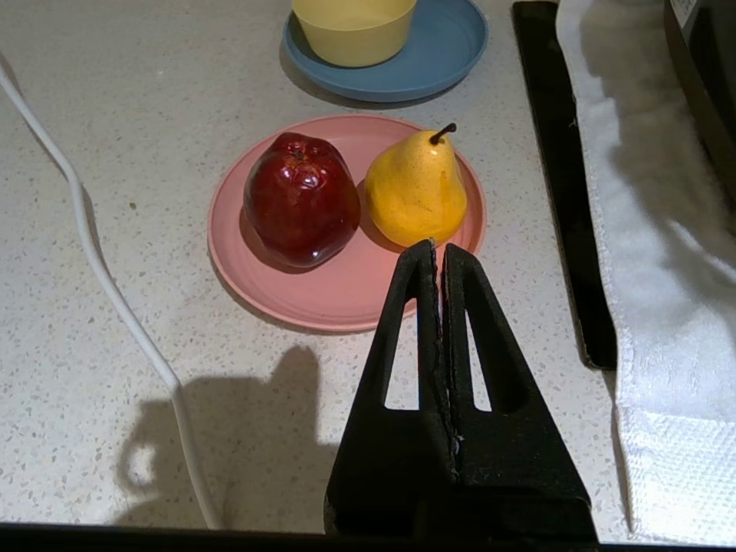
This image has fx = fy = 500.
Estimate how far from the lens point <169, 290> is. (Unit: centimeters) 35.9 cm
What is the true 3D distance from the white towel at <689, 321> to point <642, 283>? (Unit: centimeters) 4.0 cm
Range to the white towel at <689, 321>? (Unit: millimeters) 320 mm
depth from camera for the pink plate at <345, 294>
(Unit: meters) 0.344 m
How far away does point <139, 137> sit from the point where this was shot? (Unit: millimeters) 447 mm
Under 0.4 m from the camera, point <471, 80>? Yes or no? No
